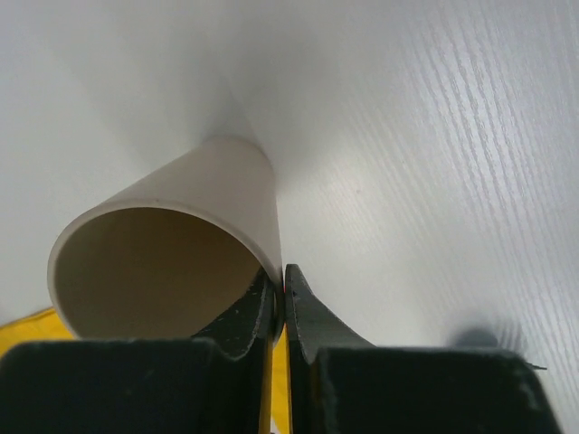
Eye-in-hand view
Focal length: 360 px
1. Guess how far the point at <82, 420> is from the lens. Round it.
Roughly 3 cm.
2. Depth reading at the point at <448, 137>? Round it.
Roughly 20 cm.
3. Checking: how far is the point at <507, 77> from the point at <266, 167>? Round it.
Roughly 14 cm.
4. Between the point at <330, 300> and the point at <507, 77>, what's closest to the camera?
The point at <507, 77>.
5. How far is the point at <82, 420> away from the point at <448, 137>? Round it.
Roughly 22 cm.
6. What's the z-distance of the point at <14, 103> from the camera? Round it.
Roughly 25 cm.
